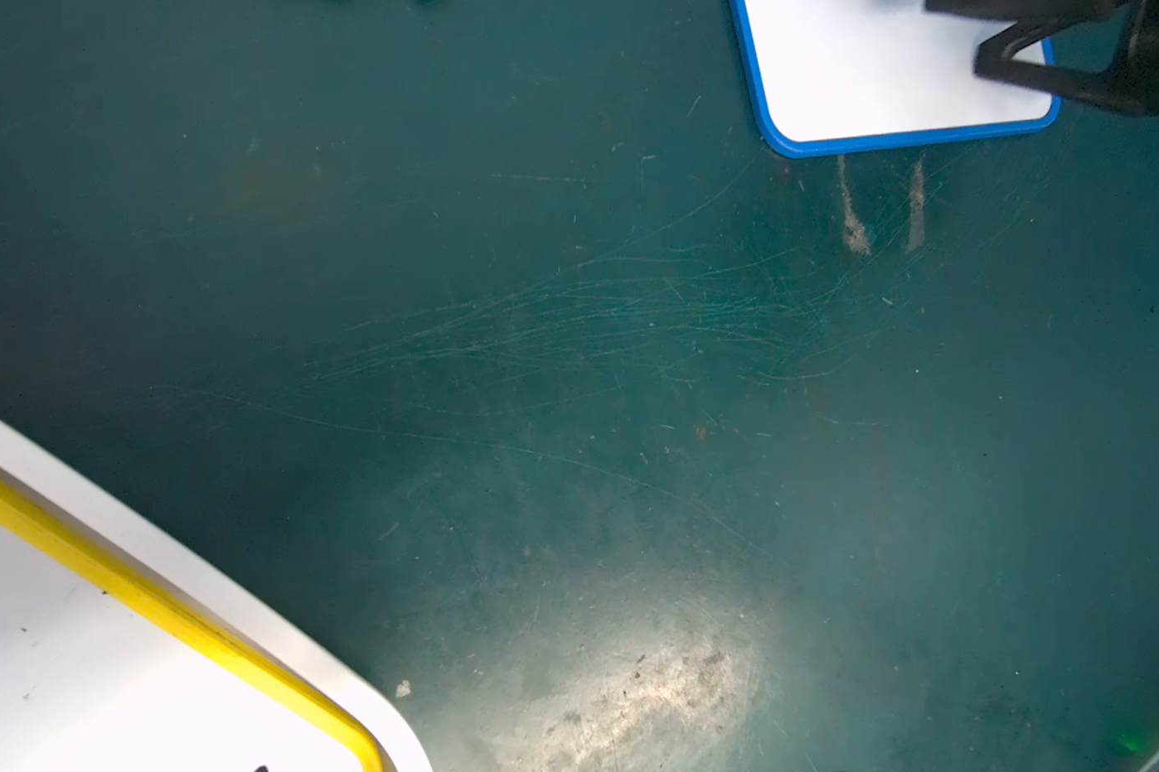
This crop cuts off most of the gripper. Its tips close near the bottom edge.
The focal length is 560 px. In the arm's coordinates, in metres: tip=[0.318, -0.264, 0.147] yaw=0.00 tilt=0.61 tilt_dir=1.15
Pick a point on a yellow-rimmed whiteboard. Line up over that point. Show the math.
Yellow-rimmed whiteboard: at (9, 715)
Spot straight below the gripper: (456, 615)
Offset right in the picture: about -0.145 m
Offset up in the picture: about -0.021 m
Picture right, in the arm's axes = (cos(yaw), sin(yaw)) = (cos(0.00), sin(0.00)) = (1.000, 0.000)
Picture up, in the arm's axes = (-sin(yaw), cos(yaw)) = (0.000, 1.000)
Move = offset right * picture right + offset up * picture up = -0.145 * (1.000, 0.000) + (-0.021) * (0.000, 1.000) = (-0.145, -0.021) m
Goal = tip + move = (0.318, -0.264) + (-0.145, -0.021) = (0.173, -0.285) m
Length of the move = sqrt((-0.145)^2 + (-0.021)^2) = 0.147 m
Lined up to begin with (within 0.02 m)? 0.147 >= 0.02, so no
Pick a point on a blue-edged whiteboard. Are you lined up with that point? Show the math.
Blue-edged whiteboard: at (860, 66)
Spot straight below the gripper: (456, 615)
Offset right in the picture: about 0.206 m
Offset up in the picture: about 0.254 m
Picture right, in the arm's axes = (cos(yaw), sin(yaw)) = (cos(0.00), sin(0.00)) = (1.000, 0.000)
Picture up, in the arm's axes = (-sin(yaw), cos(yaw)) = (0.000, 1.000)
Move = offset right * picture right + offset up * picture up = 0.206 * (1.000, 0.000) + 0.254 * (0.000, 1.000) = (0.206, 0.254) m
Goal = tip + move = (0.318, -0.264) + (0.206, 0.254) = (0.524, -0.010) m
Length of the move = sqrt(0.206^2 + 0.254^2) = 0.327 m
Lined up (within 0.02 m)? 0.327 >= 0.02, so no
